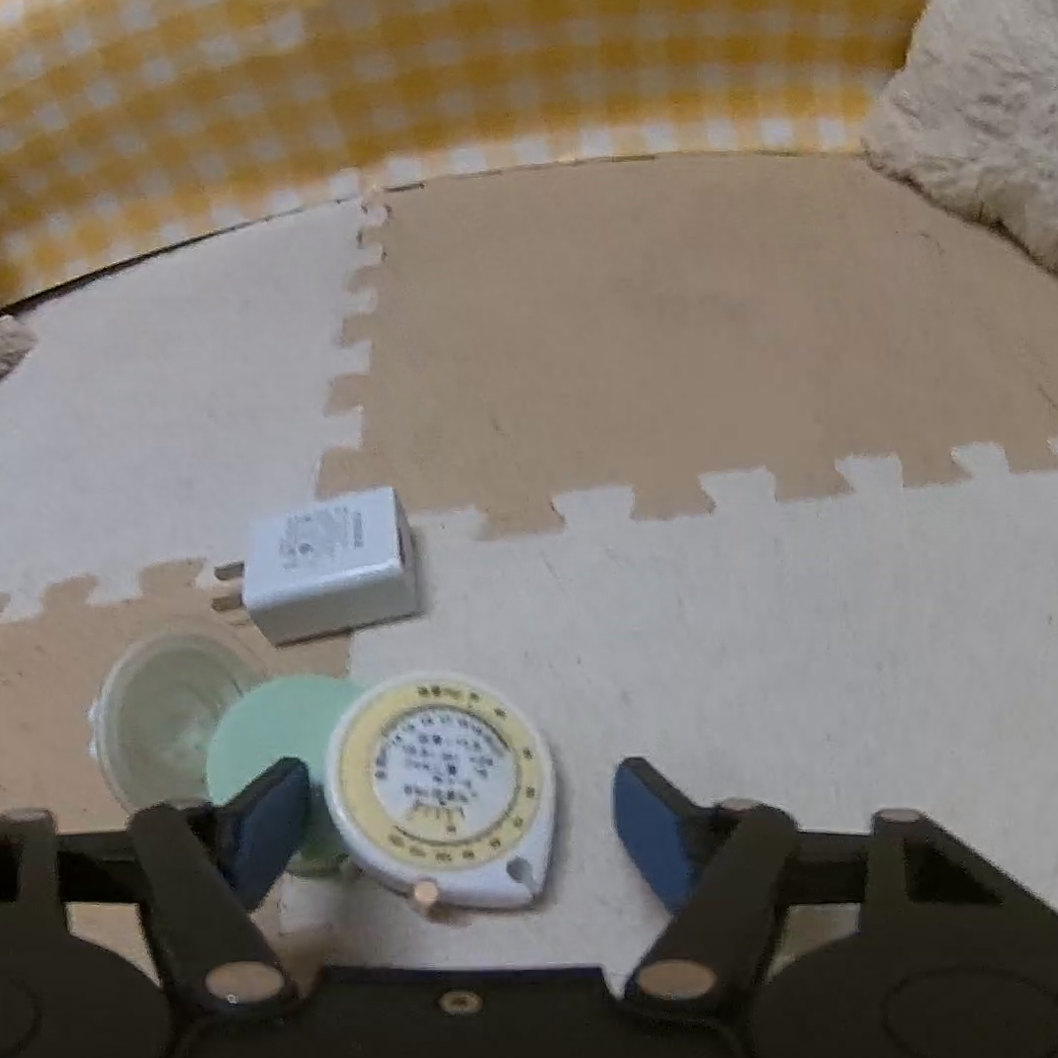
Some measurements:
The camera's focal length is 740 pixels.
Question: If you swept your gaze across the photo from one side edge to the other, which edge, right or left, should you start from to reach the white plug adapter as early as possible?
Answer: left

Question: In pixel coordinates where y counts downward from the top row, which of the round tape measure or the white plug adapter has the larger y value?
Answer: the round tape measure

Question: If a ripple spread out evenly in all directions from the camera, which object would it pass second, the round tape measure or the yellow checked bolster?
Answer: the yellow checked bolster

